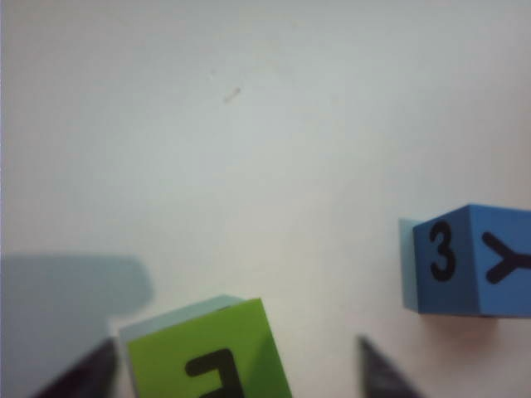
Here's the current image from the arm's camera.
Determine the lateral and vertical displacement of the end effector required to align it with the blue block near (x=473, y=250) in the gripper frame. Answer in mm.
Right 100mm and down 25mm.

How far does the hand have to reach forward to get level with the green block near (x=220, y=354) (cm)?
3.0cm.

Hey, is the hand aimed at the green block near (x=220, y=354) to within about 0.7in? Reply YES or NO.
NO.

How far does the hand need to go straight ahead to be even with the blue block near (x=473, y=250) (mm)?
77mm.

